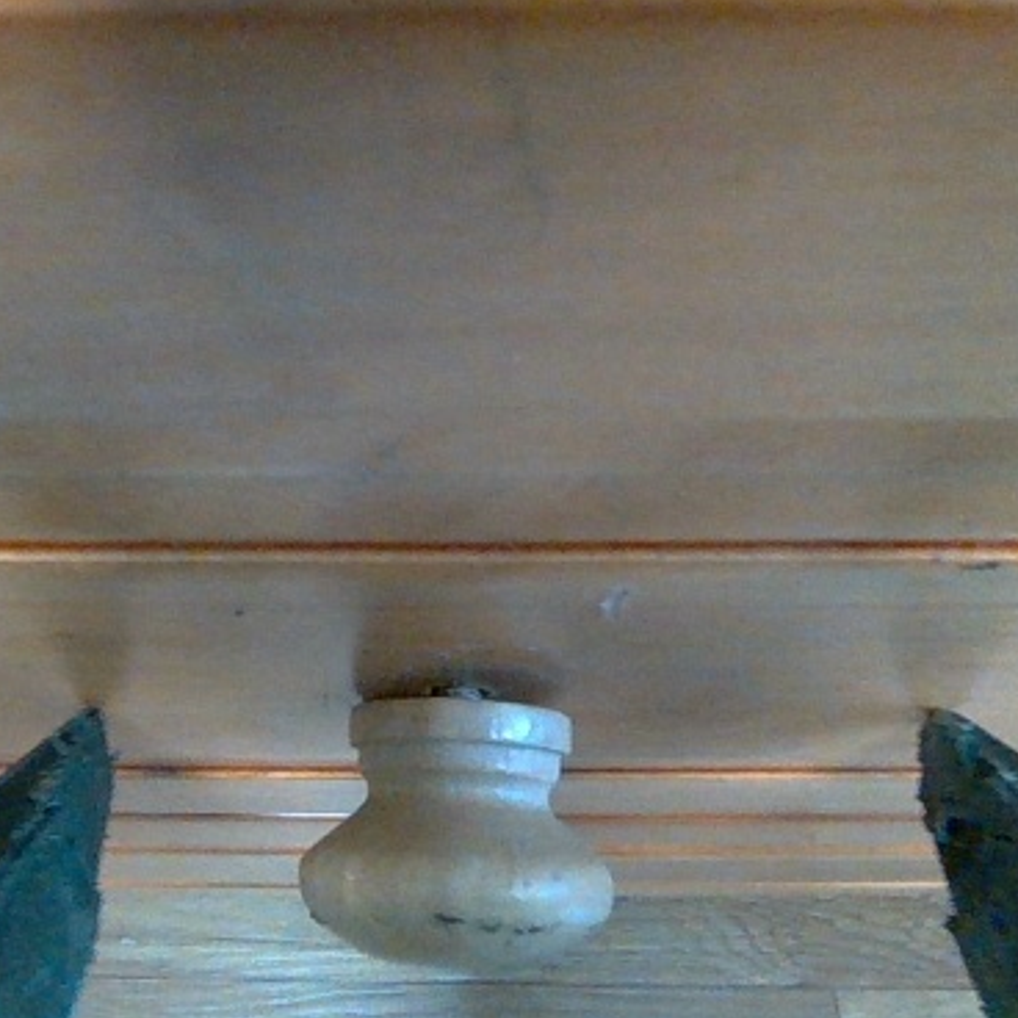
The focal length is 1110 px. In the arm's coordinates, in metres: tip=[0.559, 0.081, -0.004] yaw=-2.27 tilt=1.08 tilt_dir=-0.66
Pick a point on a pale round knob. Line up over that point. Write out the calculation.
Pale round knob: pixel (460, 828)
Going straight down, the gripper lands at: (494, 730)
Offset right in the image ≈ -0.004 m
Offset up in the image ≈ -0.011 m
Image right, in the arm's axes = (cos(yaw), sin(yaw)) = (cos(-2.27), sin(-2.27)) = (-0.644, -0.765)
Image up, in the arm's axes = (-sin(yaw), cos(yaw)) = (0.765, -0.644)
Move = offset right × image right + offset up × image up = -0.004 × (-0.644, -0.765) + (-0.011) × (0.765, -0.644) = (-0.006, 0.010) m
New position = tip + move = (0.559, 0.081) + (-0.006, 0.010) = (0.553, 0.091) m
Distance to move = √((-0.006)² + 0.010²) = 0.012 m
Lined up before the move (within 0.02 m)? 0.012 < 0.02, so yes
